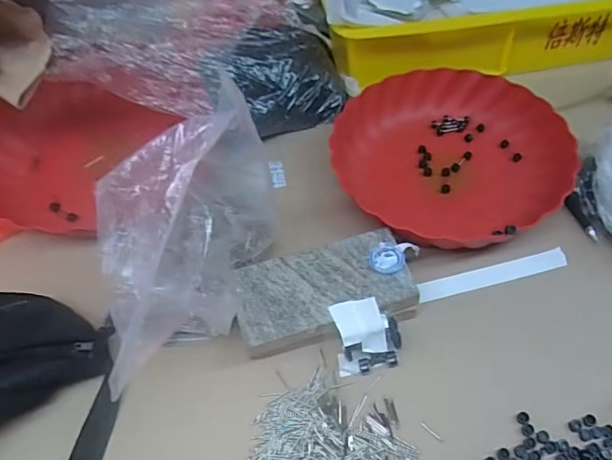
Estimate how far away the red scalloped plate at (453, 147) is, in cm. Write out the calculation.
Endpoints: (330, 158), (579, 158)
True size ≈ 26.5 cm
Size in the image = 579 - 330 = 249 px
Focal length ≈ 470 px
Distance from the camera = focal length · true size / size in the image = 470 · 26.5 / 249 = 50.0 cm
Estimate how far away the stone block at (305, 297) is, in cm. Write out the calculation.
Endpoints: (236, 319), (410, 270)
True size ≈ 15.9 cm
Size in the image = √((410 - 236)² + (319 - 270)²) = 181 px
Distance from the camera = focal length · true size / size in the image = 470 · 15.9 / 181 = 41.3 cm
